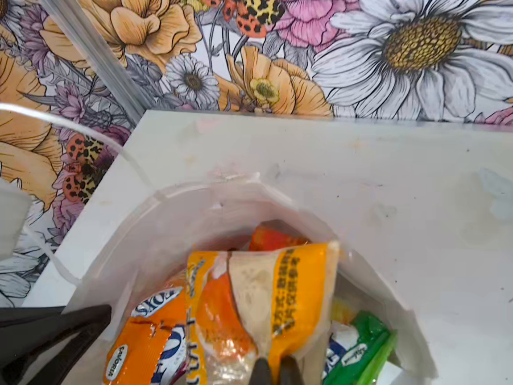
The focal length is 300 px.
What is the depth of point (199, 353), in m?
0.104
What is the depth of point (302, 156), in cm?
55.8
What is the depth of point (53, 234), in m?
0.627
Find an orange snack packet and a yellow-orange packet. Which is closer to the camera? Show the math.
Orange snack packet: at (146, 356), depth ~ 21.5 cm
Yellow-orange packet: at (255, 315), depth ~ 9.8 cm
Depths: 9.8 < 21.5
Closer: yellow-orange packet
